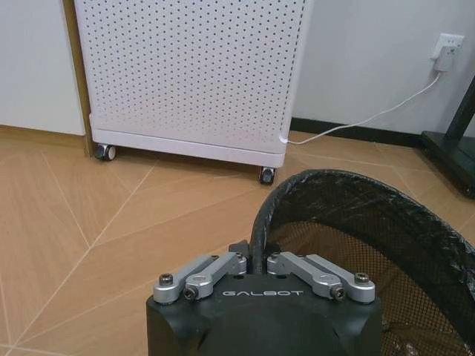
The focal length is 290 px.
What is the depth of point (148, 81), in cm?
73.9
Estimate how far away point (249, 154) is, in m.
0.808
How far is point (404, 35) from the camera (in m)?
1.047
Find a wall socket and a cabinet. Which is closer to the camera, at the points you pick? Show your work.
Wall socket: at (446, 49), depth ≈ 102.8 cm
Cabinet: at (193, 74), depth ≈ 71.7 cm
Depths: 71.7 < 102.8
Answer: cabinet
